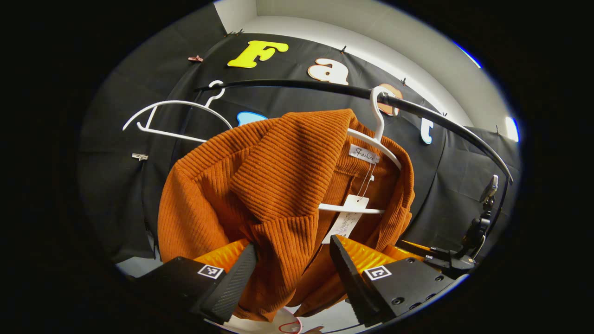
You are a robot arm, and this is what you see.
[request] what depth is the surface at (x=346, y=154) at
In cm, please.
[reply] About 15.0cm from the camera.
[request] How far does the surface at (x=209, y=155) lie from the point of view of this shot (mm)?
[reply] I'd say 103mm.
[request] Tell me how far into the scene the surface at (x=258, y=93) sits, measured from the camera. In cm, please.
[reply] 57.5cm or so.
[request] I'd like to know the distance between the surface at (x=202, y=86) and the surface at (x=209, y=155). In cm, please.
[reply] It's about 77.9cm.
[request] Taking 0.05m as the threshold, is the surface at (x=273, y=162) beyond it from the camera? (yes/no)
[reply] Yes
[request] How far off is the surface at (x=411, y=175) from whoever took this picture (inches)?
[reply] The surface at (x=411, y=175) sits about 6.1in away.
